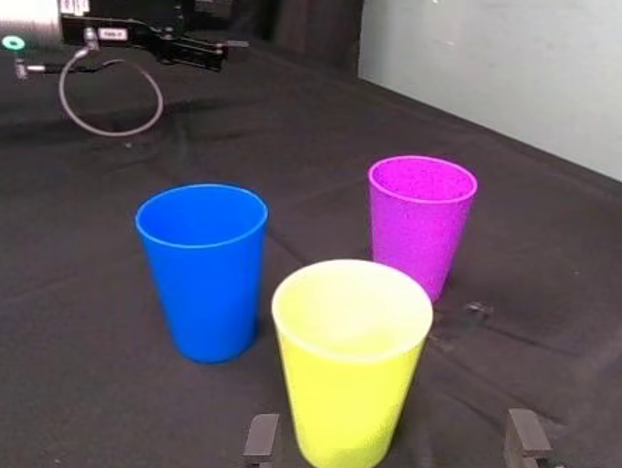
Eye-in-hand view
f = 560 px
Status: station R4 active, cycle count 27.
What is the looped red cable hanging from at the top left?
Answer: The looped cable is grey rather than red, and it hangs from a piece of black and silver robotic equipment.
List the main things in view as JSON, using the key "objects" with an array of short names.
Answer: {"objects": ["cup", "cup", "cup", "dark cloth surface", "robotic equipment", "cable", "gripper fingertips", "pale panel"]}
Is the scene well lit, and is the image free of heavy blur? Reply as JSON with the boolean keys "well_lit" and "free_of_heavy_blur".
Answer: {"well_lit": true, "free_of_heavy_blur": true}
Give the depth of the blue cup seen at column 204, row 270 relative to the camera. Give it in mm.
Answer: 265 mm.
Is the purple cup seen at column 422, row 223 further back in the scene than the point at column 557, row 131?
Answer: No.
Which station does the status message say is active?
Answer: Station R4
